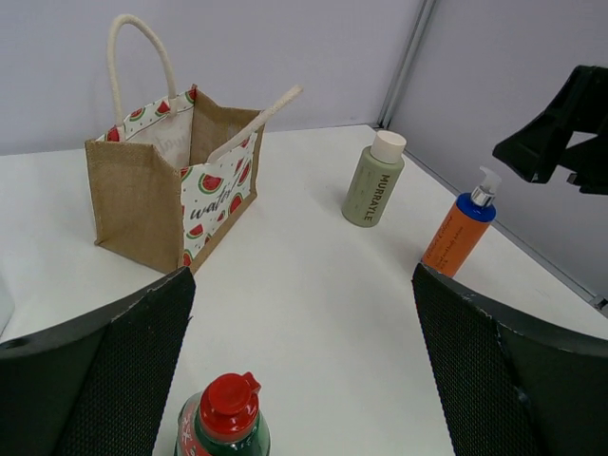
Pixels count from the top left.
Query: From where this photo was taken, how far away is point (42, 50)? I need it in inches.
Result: Roughly 20.9 in.
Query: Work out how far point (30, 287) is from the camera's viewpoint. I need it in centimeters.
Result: Looks like 41.4 cm.
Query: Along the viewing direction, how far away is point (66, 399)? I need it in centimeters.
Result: 7.2 cm.
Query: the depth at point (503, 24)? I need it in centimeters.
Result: 72.6 cm from the camera.
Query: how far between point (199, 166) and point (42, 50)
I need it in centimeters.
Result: Just about 35.3 cm.
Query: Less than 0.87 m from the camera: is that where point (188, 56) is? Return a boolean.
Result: True
